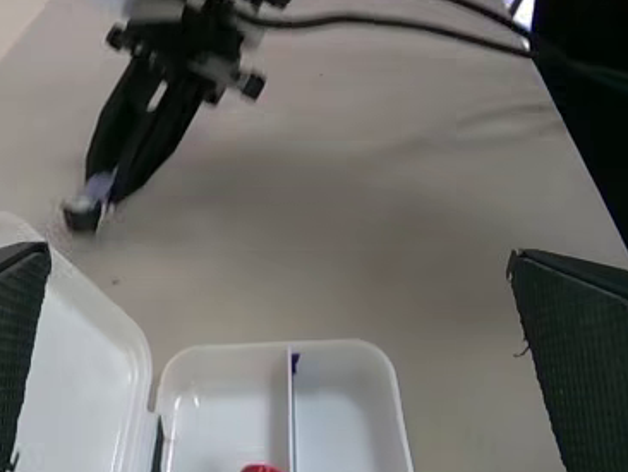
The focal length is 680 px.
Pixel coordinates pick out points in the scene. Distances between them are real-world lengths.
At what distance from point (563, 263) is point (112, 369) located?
18.4cm

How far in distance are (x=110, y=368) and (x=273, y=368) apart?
6.3cm

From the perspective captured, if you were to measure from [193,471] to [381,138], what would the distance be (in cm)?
22.8

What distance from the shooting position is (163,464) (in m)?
0.238

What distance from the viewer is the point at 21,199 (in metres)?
0.367

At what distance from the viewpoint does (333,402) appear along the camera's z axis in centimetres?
25.5

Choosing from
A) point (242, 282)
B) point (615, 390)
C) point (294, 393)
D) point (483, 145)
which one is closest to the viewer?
point (615, 390)

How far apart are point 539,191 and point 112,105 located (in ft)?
0.728

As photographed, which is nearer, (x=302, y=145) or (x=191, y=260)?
(x=191, y=260)

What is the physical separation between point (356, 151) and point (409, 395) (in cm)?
16.6

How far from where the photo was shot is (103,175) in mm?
335

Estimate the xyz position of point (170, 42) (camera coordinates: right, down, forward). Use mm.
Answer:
(-68, -92, 314)

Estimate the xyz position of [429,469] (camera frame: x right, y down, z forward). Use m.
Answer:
(0.039, 0.081, 0.242)

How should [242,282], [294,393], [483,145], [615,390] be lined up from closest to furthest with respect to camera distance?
[615,390] < [294,393] < [242,282] < [483,145]

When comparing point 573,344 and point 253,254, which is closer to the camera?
point 573,344

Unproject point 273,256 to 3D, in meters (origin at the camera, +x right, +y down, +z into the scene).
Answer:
(-0.020, 0.010, 0.325)

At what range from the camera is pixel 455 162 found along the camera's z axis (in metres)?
0.380

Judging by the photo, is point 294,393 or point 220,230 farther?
point 220,230

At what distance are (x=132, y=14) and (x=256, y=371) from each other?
0.161m

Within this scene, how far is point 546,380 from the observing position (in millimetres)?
97

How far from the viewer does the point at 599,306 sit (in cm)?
8.4

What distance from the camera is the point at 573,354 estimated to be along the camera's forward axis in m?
0.089

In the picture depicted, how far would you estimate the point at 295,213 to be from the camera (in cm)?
34.7
